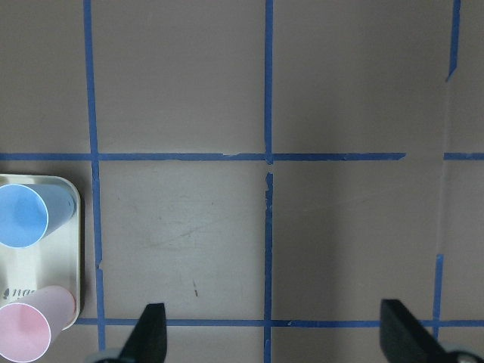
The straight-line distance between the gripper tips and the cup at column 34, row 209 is 425 mm.
